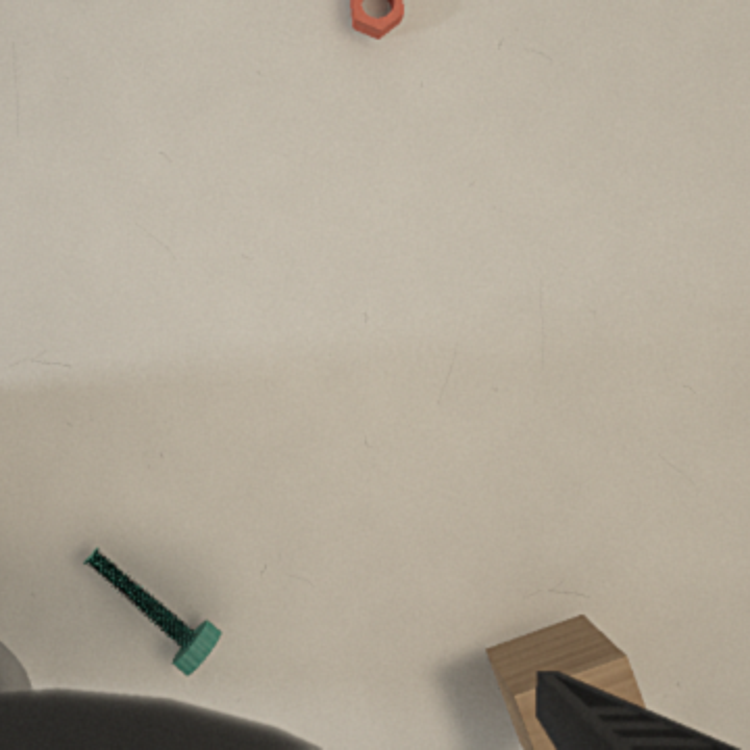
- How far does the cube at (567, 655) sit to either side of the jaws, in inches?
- right by 3 inches
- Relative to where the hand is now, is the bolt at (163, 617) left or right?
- left
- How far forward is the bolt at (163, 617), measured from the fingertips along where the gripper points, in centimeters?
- 10 centimeters
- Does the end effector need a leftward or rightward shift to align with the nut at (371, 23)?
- right
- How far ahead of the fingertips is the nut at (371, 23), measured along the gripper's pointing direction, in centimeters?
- 10 centimeters
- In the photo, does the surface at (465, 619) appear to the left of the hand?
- no
